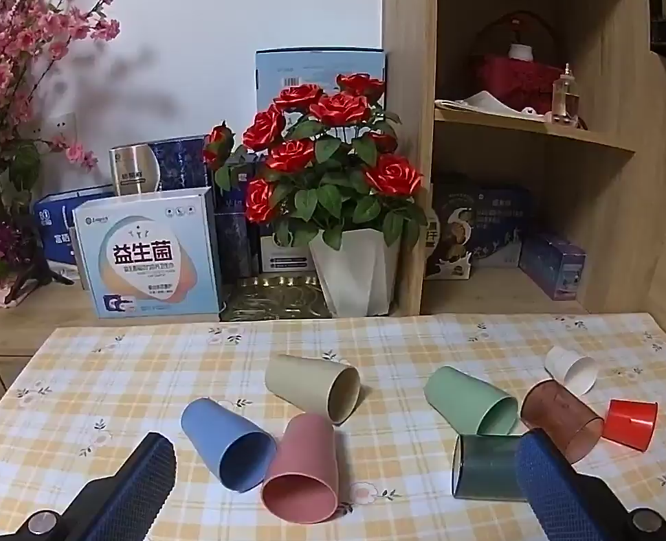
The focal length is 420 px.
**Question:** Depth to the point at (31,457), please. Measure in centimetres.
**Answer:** roughly 39.4 centimetres

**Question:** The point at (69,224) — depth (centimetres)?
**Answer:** roughly 89.9 centimetres

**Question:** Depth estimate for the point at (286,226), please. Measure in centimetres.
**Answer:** roughly 64.3 centimetres

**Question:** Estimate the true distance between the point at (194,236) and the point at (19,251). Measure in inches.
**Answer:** roughly 22.7 inches

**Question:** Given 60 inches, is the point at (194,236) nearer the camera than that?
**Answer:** yes

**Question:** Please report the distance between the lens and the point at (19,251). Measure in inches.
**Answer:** roughly 34.5 inches

